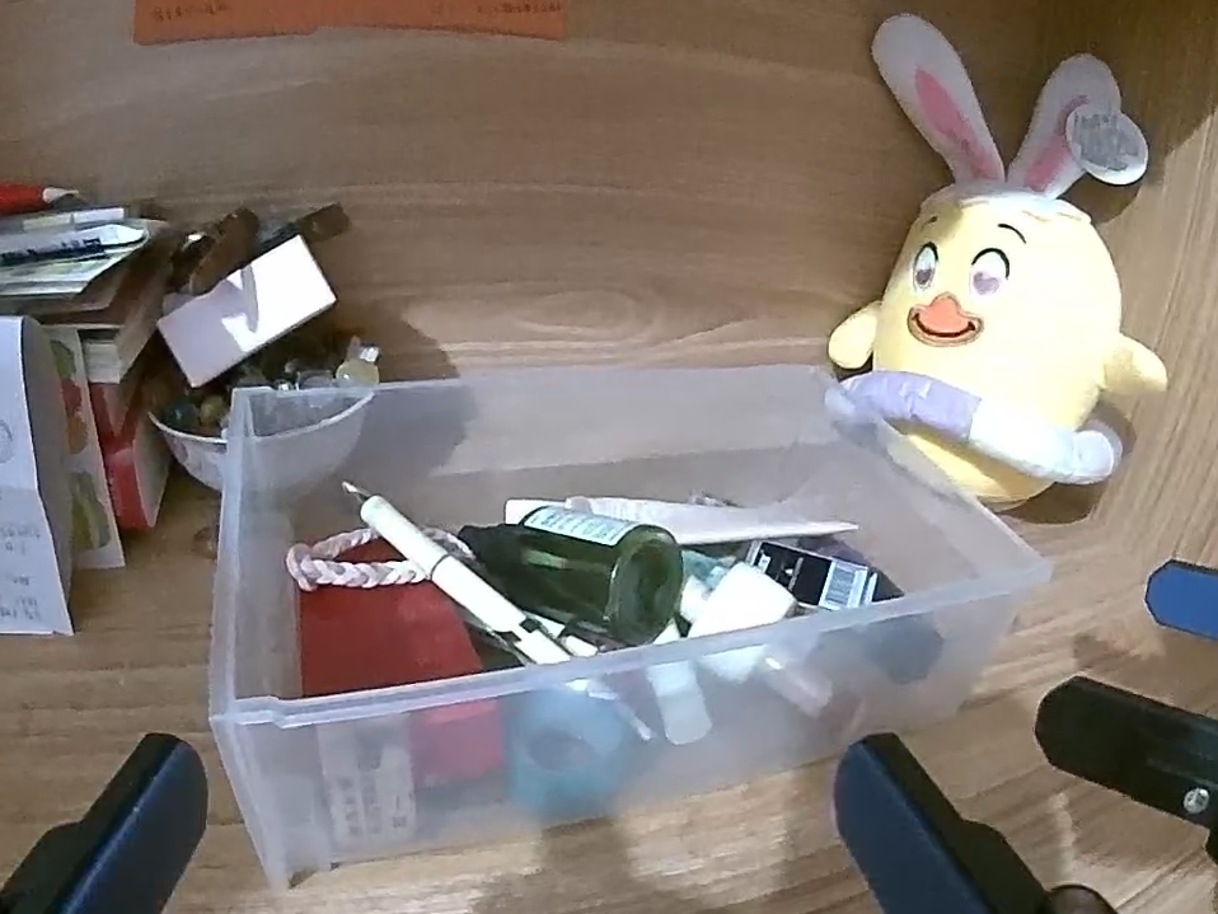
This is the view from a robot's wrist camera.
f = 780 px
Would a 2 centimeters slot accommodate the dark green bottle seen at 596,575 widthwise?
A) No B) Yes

A

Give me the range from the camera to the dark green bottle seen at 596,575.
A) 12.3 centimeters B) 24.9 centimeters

B

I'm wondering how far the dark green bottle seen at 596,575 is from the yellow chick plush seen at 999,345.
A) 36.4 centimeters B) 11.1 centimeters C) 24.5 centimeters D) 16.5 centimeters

C

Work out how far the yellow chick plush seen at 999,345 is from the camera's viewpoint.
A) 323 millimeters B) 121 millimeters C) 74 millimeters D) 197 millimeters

A

